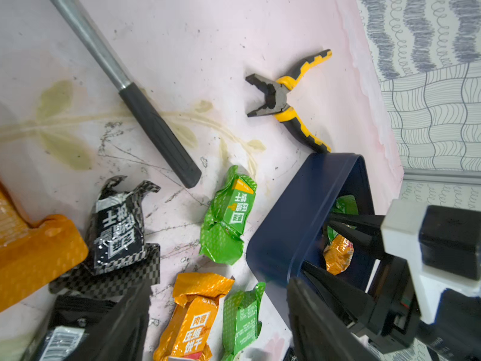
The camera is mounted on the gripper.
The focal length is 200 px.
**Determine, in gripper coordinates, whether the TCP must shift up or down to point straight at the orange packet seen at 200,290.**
Go down.

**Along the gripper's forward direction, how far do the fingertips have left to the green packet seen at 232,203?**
8.7 cm from the fingertips.

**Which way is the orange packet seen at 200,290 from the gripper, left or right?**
Left!

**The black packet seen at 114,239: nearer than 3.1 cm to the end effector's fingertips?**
nope

